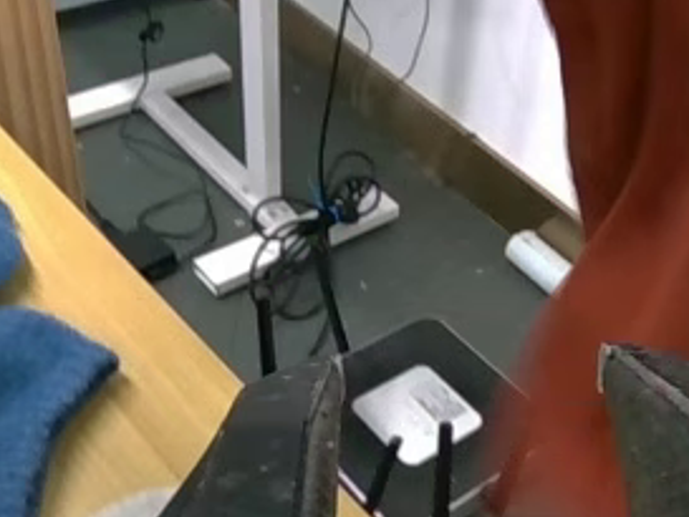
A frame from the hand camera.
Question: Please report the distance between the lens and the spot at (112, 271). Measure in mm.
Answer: Close to 338 mm.

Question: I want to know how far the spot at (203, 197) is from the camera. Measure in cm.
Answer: 137.6 cm from the camera.

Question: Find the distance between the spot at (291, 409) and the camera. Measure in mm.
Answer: About 85 mm from the camera.

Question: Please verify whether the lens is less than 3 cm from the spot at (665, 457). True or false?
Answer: false

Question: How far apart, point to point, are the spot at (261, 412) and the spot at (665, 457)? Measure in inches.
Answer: Around 1.4 in, point to point.

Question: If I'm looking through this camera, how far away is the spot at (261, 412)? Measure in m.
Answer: 0.085 m, roughly.

